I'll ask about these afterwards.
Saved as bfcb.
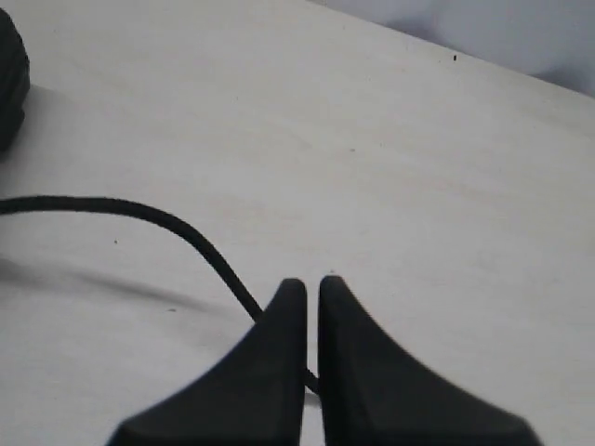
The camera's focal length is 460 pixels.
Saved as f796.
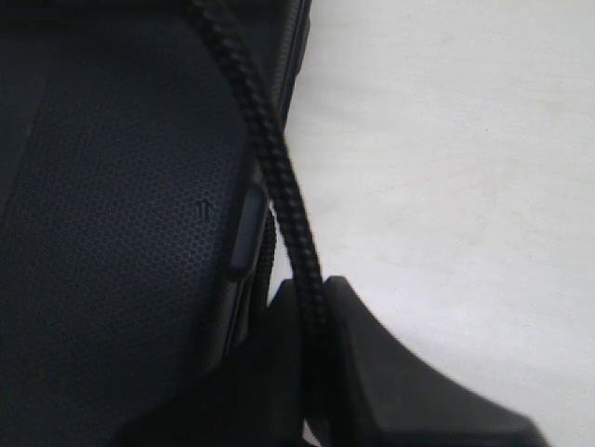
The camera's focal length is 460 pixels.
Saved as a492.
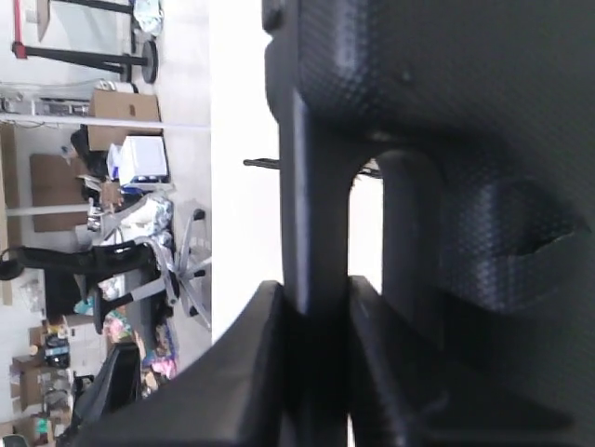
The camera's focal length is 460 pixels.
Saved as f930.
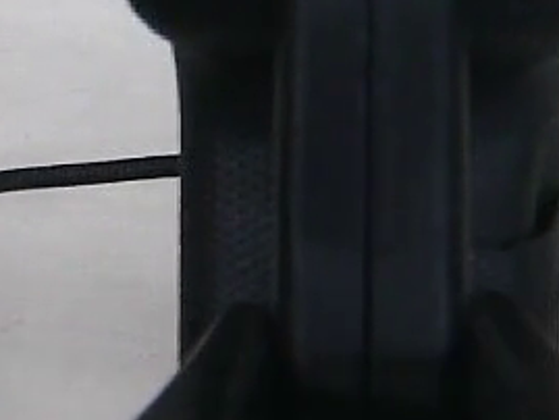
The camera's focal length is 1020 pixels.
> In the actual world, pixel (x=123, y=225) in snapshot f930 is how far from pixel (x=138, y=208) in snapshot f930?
approx. 0.3 inches
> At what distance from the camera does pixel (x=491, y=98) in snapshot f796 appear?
approx. 8.4 inches
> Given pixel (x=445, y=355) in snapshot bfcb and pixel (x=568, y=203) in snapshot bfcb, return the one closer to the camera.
pixel (x=445, y=355) in snapshot bfcb
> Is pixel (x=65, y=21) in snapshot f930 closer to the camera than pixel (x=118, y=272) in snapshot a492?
yes
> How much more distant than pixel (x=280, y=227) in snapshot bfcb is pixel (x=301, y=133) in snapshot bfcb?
approx. 2.0 inches
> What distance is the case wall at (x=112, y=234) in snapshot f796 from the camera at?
approx. 4.7 inches
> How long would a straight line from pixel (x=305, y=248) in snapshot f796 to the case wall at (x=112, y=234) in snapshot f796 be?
approx. 2.2 inches
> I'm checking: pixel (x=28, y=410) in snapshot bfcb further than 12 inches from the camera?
no
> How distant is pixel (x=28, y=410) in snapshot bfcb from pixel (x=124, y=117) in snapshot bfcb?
approx. 7.4 inches
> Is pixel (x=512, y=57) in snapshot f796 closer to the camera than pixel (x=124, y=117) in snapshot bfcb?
yes
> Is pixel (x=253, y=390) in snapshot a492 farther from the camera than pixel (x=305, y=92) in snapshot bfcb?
no
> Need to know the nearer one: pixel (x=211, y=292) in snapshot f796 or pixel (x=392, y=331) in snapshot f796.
pixel (x=211, y=292) in snapshot f796
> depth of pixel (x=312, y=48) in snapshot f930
approx. 4.1 inches
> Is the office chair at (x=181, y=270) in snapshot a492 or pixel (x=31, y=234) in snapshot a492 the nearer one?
the office chair at (x=181, y=270) in snapshot a492
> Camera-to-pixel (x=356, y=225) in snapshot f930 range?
approx. 4.1 inches
